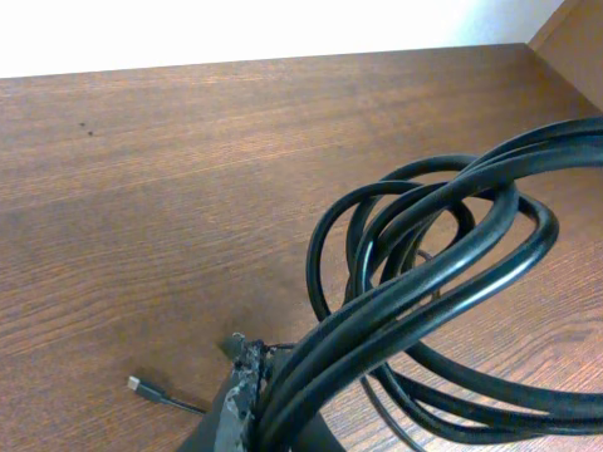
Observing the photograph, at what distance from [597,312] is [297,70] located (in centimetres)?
40.8

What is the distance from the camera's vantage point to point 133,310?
27.2 cm

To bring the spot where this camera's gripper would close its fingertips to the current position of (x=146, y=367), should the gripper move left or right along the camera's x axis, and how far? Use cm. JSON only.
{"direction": "left", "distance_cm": 9.2}

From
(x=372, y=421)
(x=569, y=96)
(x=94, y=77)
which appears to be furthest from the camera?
(x=569, y=96)

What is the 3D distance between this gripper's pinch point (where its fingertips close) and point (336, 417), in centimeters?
20.9

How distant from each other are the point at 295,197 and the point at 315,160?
0.058m

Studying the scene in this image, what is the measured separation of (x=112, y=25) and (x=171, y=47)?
0.063m

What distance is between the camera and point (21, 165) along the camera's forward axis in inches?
11.95

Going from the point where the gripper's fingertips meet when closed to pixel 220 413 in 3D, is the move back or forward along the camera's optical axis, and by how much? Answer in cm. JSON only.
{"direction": "back", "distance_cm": 3.0}

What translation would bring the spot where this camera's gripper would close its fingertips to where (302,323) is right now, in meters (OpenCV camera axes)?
(0.008, 0.039, 0.213)

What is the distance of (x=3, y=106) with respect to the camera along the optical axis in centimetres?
32.7

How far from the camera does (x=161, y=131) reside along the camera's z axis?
1.209 feet

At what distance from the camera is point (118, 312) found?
26.8cm

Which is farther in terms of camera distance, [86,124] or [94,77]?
[94,77]

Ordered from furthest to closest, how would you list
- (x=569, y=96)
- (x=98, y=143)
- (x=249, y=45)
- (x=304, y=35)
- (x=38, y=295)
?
(x=569, y=96) → (x=304, y=35) → (x=249, y=45) → (x=98, y=143) → (x=38, y=295)

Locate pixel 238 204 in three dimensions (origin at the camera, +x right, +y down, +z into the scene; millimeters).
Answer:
(-55, -19, 351)

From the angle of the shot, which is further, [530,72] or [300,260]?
[530,72]

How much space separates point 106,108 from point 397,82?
36.7 cm

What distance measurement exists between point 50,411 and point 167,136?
240 millimetres

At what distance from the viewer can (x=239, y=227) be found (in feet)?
1.110

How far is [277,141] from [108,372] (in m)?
0.260

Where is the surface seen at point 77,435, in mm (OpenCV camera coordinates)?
(-128, 120, 223)

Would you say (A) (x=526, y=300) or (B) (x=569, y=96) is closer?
(A) (x=526, y=300)

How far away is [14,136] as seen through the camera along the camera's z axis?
0.315m

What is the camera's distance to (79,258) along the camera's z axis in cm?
27.9

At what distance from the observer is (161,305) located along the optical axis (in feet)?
0.920

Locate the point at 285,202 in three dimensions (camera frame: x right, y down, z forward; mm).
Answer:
(-15, -21, 370)
